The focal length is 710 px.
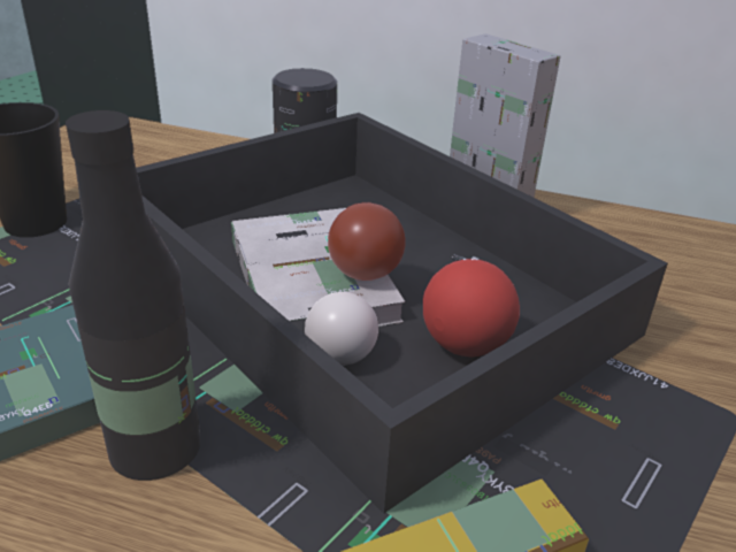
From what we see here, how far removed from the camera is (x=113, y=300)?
1.264ft

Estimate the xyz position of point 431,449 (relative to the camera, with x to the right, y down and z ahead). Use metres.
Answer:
(0.041, 0.110, 0.449)

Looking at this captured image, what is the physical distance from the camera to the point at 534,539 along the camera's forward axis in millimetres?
389

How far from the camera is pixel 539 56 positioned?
2.190ft

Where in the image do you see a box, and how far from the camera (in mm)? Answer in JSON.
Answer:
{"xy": [25, 383], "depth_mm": 499}

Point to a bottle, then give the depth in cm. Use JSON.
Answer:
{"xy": [129, 308], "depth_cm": 38.9}

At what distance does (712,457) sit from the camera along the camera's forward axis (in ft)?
1.62

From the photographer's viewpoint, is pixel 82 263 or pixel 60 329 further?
pixel 60 329

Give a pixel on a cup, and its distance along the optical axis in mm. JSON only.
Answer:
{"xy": [20, 165], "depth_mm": 656}

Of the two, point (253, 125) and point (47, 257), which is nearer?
point (47, 257)

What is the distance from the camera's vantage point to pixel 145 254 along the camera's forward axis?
15.28 inches

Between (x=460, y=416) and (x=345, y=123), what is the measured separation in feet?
1.45

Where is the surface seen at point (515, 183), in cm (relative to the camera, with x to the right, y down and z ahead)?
(15.2, -9.5, 72.5)

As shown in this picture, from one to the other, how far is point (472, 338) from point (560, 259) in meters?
0.16

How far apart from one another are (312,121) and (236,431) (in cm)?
41.3

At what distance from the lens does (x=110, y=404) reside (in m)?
0.43

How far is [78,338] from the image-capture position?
541mm

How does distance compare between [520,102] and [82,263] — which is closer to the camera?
[82,263]

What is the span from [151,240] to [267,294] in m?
0.21

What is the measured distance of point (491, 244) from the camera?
706 mm
